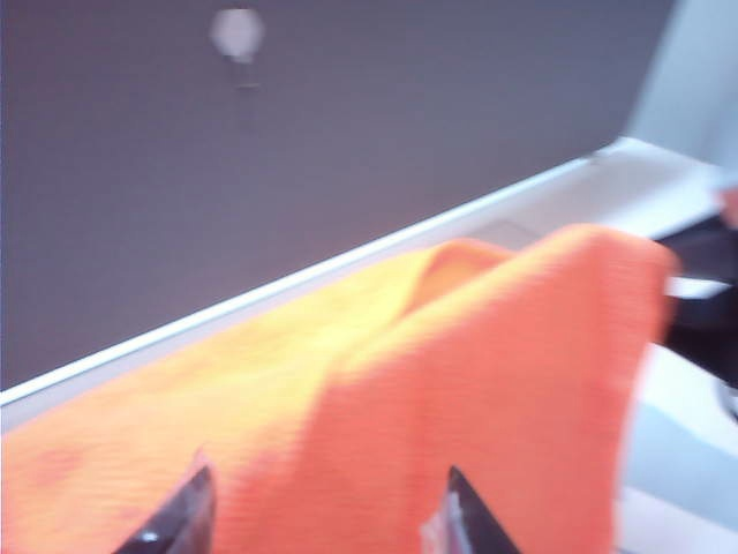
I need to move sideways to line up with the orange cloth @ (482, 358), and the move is two inches to the right.
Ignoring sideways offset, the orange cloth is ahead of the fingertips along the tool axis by three inches.
